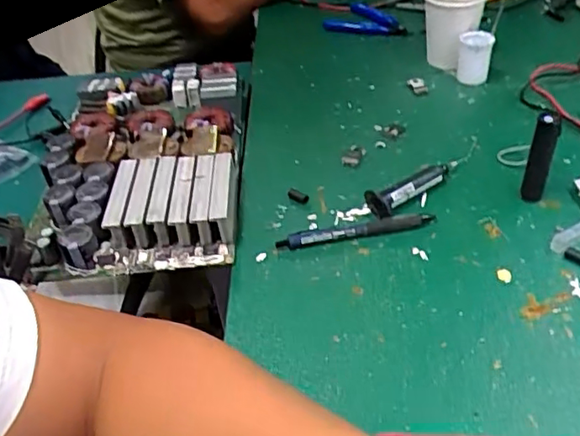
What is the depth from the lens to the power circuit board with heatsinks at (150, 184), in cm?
60.8
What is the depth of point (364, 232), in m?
0.502
